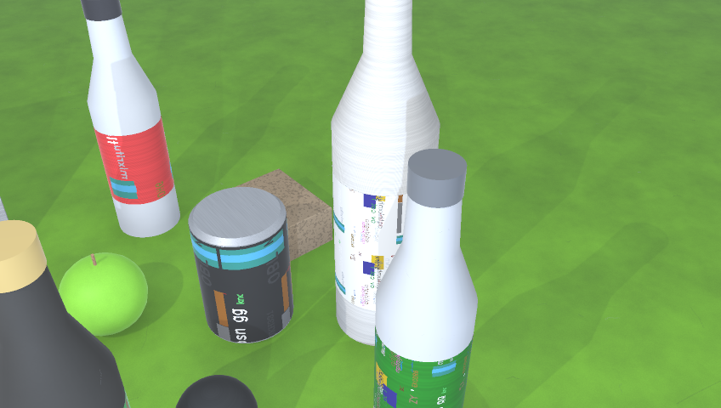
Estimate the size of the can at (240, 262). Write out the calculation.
True size ≈ 12.6 cm
Edges: (235, 187), (247, 343)
Apparent size = sqrt((247 - 235)^2 + (343 - 187)^2) = 156 px
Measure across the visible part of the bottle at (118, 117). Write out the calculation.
True size ≈ 5.9 cm
Edges: (92, 124), (159, 107)
Apparent size = sqrt((159 - 92)^2 + (124 - 107)^2) = 69 px
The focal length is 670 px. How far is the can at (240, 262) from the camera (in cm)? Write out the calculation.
Depth = focal length * true size / apparent size = 670 * 12.6 / 156 = 54.1 cm
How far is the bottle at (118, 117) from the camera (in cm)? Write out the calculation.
Depth = focal length * true size / apparent size = 670 * 5.9 / 69 = 57.3 cm
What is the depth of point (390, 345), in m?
0.392
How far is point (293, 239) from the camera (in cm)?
62.1
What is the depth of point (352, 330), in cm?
54.9
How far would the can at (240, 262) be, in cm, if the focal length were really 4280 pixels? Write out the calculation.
Depth = focal length * true size / apparent size = 4280 * 12.6 / 156 = 345.7 cm
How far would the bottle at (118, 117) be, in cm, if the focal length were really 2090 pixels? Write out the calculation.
Depth = focal length * true size / apparent size = 2090 * 5.9 / 69 = 178.7 cm
